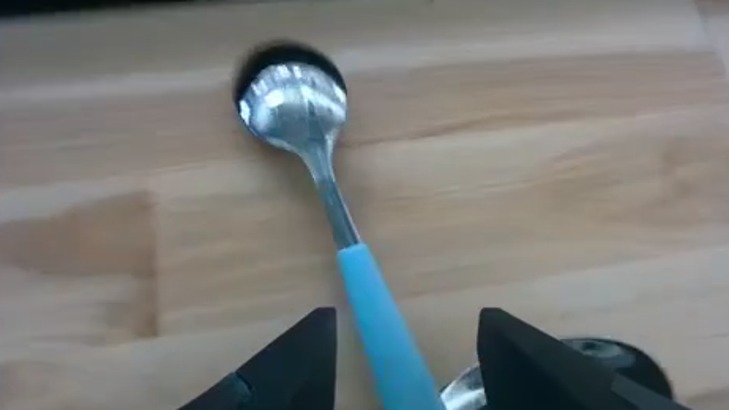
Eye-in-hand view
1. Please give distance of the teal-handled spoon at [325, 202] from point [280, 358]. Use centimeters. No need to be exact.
about 6 cm
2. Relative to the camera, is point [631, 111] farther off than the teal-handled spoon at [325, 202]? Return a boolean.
true
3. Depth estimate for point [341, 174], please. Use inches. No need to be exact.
about 6 in
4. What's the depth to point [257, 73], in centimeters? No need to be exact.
about 14 cm
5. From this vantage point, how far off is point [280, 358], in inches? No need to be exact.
about 3 in
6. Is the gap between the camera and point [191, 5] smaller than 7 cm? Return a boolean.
false
